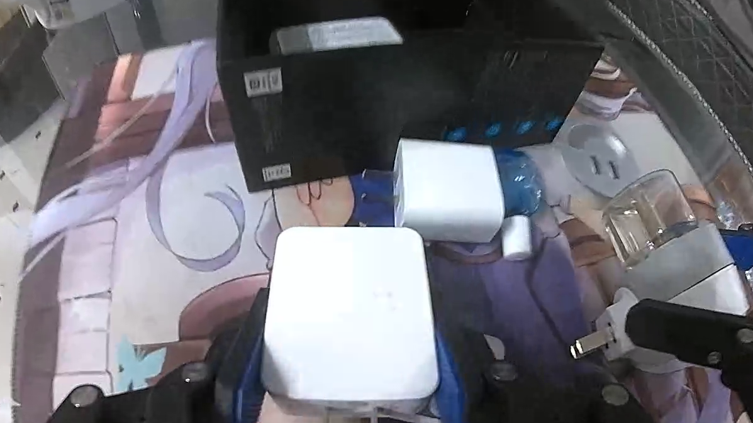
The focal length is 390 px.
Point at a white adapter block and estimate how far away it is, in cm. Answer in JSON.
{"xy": [347, 313], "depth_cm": 10.1}
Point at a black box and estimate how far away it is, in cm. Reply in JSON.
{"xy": [490, 64], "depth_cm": 14.4}
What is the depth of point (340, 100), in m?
0.14
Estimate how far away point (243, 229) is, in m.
0.17
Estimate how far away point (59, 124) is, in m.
0.20
